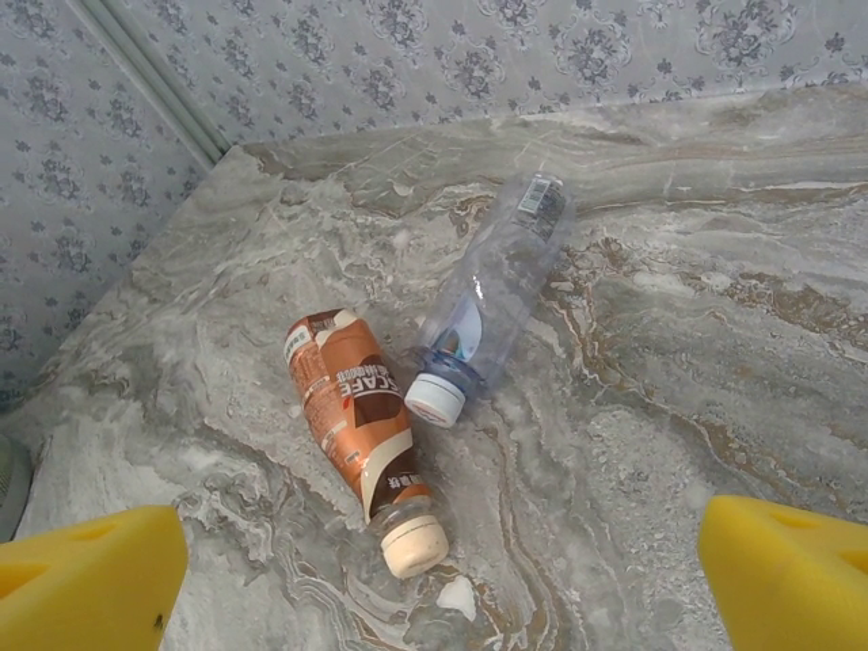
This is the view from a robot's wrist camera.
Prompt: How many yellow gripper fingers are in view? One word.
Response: Two

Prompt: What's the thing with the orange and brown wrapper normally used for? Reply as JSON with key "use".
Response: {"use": "holding a coffee drink"}

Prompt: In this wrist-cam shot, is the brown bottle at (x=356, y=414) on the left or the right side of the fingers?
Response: To center on the brown bottle at (x=356, y=414), the arm must translate left.

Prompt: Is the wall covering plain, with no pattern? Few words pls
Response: No, it has a floral pattern.

